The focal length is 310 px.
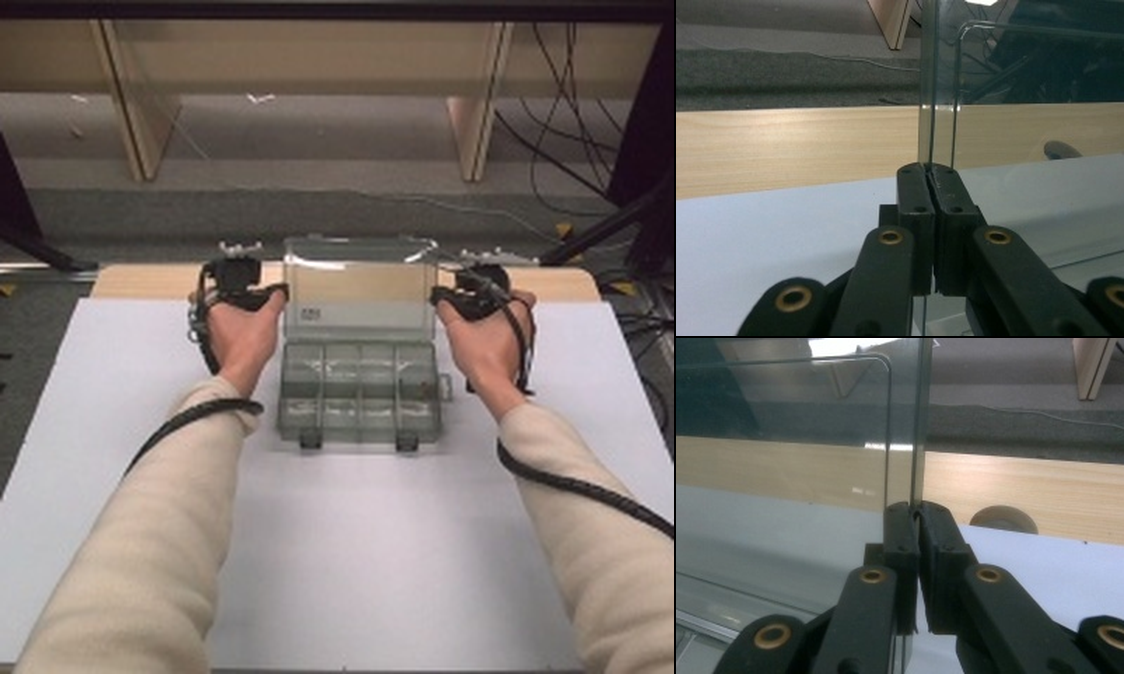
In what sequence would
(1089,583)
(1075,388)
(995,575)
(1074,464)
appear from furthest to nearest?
(1075,388) > (1074,464) > (1089,583) > (995,575)

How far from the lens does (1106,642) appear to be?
0.183ft

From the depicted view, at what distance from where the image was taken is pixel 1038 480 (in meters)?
0.261

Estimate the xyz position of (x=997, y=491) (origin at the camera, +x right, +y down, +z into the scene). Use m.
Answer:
(0.081, -0.012, 0.259)

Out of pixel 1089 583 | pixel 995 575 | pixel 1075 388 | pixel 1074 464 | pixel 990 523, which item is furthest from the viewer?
pixel 1075 388

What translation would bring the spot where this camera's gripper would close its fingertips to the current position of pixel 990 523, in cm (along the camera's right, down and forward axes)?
(6.6, 0.7, 12.6)

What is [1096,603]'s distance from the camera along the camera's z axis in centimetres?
17.0

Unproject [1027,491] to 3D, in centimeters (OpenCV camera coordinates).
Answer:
(10.5, -1.2, 25.4)

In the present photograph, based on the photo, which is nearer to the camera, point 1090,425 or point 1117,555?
point 1117,555

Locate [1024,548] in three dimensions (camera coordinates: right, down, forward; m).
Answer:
(0.079, 0.027, 0.198)

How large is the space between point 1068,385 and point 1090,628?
5.647 ft

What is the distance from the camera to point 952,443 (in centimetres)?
132.4

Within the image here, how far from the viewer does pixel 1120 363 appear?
1529 mm

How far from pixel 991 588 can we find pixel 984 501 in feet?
0.638

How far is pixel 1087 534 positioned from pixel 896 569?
0.651ft

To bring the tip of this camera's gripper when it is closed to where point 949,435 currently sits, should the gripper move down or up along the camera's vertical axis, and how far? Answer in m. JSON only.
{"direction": "up", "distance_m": 0.321}

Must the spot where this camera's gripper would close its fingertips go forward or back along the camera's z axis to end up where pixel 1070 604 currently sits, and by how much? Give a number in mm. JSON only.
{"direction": "forward", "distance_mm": 59}

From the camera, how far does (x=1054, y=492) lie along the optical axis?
0.820 ft

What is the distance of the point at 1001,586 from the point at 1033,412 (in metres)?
1.498

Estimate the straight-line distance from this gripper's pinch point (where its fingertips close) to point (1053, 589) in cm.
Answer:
11.5

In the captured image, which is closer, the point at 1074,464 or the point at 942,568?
the point at 942,568

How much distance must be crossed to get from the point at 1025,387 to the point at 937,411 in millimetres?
455

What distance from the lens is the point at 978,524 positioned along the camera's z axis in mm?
240

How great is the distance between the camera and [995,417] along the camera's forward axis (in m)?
1.402

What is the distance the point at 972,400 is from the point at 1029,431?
0.352m

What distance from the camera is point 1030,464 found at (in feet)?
0.896

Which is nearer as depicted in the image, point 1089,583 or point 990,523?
point 1089,583
